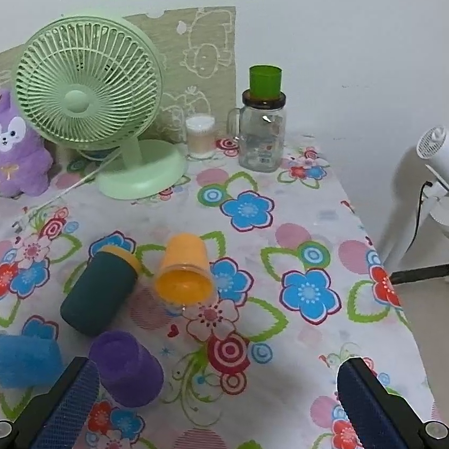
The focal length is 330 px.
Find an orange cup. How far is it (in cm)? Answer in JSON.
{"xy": [182, 279], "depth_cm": 39.4}
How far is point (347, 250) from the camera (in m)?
0.456
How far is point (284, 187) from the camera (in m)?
0.544
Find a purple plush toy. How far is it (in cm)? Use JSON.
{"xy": [23, 161], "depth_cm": 51.9}
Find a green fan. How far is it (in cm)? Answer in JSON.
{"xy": [88, 82], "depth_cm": 33.4}
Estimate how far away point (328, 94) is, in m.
0.592
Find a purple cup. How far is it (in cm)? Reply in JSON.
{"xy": [129, 370], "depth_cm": 28.3}
